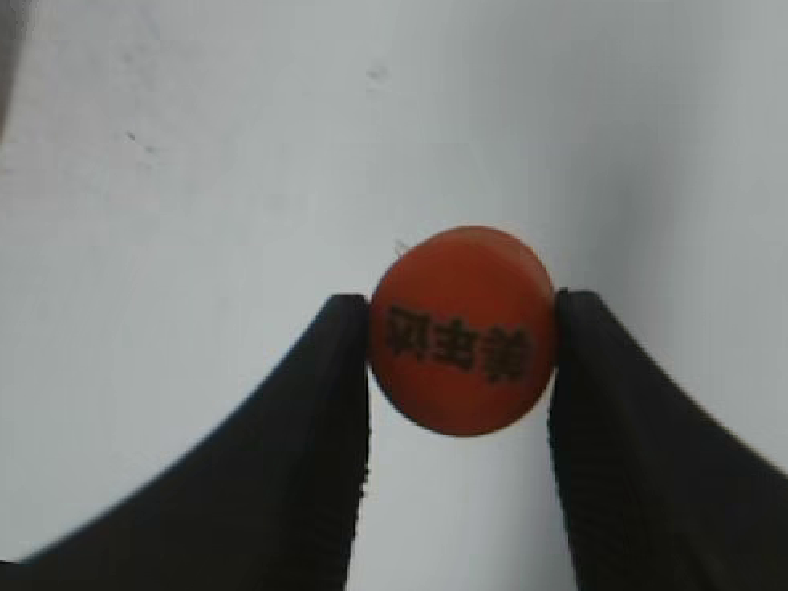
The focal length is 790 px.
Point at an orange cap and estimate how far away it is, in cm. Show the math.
Position in the image: (463, 333)
Endpoints: (463, 228), (463, 434)
Size in the image = 434 - 228 = 206 px
Physical size ≈ 3.0 cm
Distance = focal length · physical size / size in the image = 790 · 3.0 / 206 = 11.5 cm
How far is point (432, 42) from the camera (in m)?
0.344
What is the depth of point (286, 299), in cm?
33.9
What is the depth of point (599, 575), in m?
0.091
